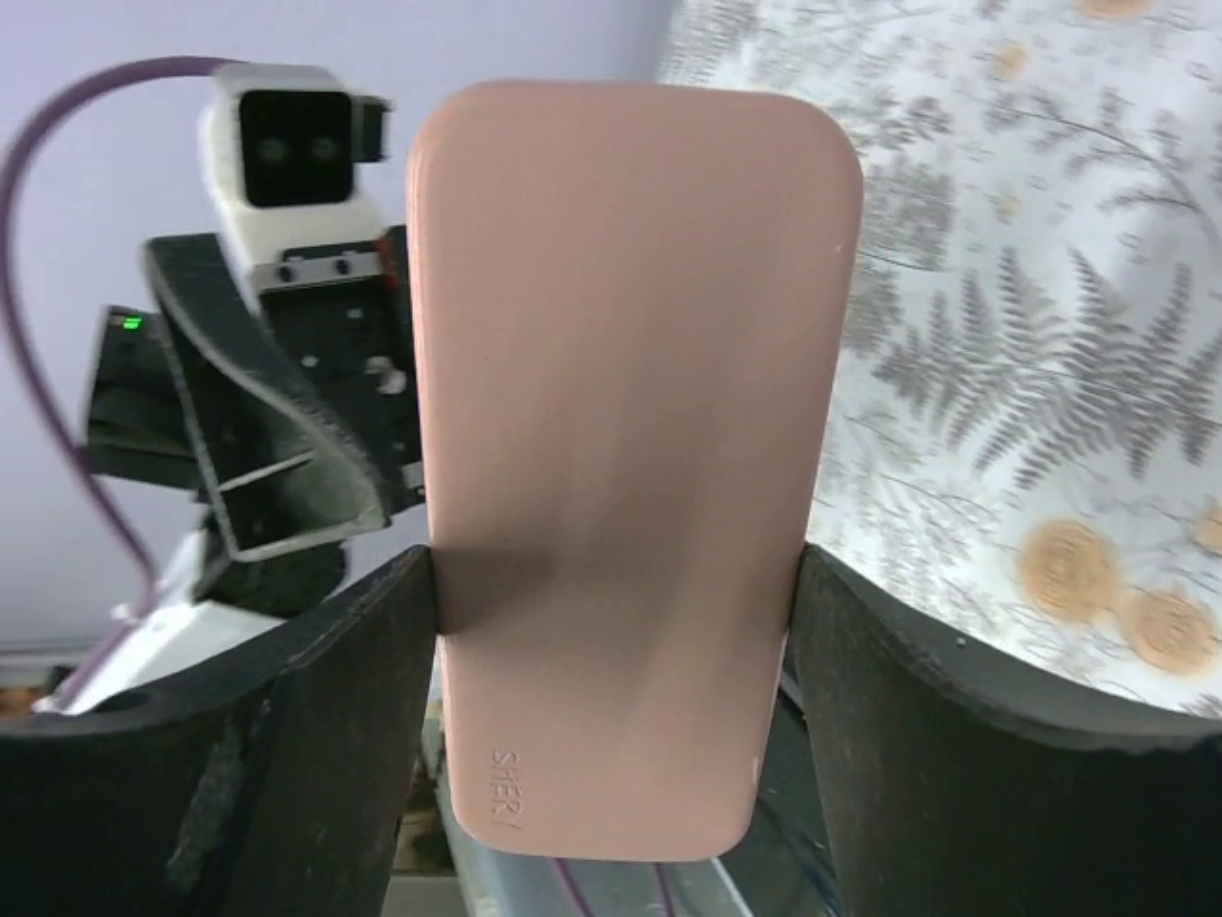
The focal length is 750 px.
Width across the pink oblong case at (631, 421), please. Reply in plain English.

To grasp the pink oblong case at (631, 421), the gripper must open about 6.6 centimetres.

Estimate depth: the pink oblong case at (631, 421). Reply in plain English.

From the lens, the pink oblong case at (631, 421) is about 12.3 centimetres away.

